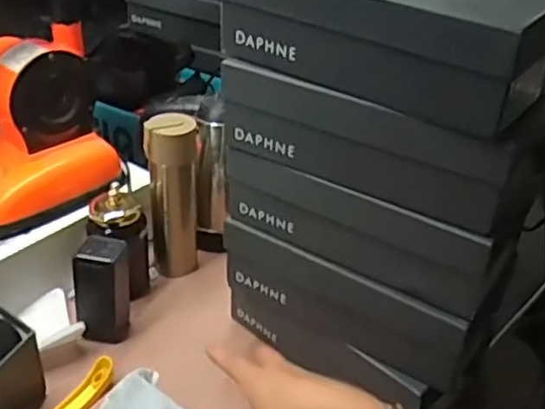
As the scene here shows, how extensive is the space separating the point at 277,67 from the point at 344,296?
0.257 meters

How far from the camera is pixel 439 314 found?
0.638 meters

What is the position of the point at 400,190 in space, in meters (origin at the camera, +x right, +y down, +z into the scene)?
(0.120, -0.013, 0.606)

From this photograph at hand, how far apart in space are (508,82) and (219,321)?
554mm

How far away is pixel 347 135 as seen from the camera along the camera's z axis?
1.993 feet

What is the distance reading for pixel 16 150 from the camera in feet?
2.880

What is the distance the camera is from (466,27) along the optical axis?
19.12 inches

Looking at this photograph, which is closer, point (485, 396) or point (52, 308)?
point (52, 308)

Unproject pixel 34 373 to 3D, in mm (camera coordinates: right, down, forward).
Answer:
(-257, 182, 726)

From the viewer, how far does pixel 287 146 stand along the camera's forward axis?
0.655 meters

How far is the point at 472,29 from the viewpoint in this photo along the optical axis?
1.585 ft

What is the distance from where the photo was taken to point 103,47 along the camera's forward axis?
44.40 inches

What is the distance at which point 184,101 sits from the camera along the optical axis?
0.955 m

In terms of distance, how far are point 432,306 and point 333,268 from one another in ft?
0.376

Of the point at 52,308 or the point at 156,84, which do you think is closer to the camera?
the point at 52,308

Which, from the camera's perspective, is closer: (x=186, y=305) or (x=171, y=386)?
(x=171, y=386)

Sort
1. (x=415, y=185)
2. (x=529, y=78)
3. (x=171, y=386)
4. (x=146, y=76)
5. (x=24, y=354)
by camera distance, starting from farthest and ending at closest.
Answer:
(x=146, y=76)
(x=171, y=386)
(x=24, y=354)
(x=415, y=185)
(x=529, y=78)

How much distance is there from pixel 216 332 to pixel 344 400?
0.462m

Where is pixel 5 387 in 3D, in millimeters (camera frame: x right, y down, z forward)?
(-272, 187, 688)

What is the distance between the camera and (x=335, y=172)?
0.639 meters

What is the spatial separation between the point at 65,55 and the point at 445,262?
55.1cm

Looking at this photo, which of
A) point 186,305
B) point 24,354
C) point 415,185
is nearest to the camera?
point 415,185

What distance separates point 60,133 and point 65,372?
1.025ft
